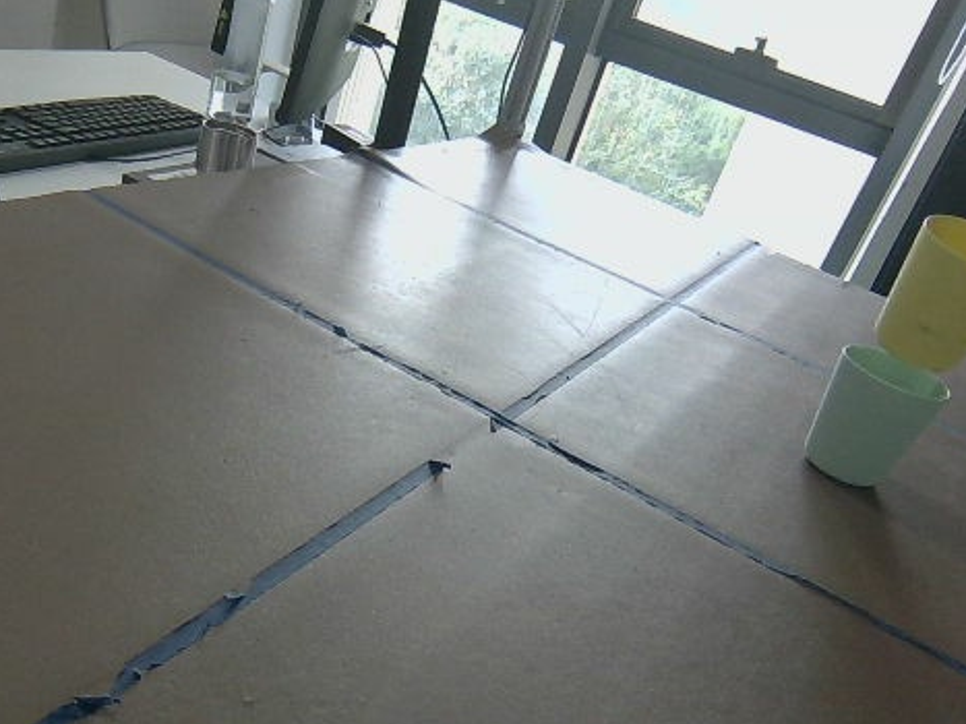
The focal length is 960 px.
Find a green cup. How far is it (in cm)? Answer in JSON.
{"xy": [878, 406], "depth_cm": 66.0}
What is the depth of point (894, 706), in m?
0.49
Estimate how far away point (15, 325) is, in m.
0.58
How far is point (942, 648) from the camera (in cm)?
54.9
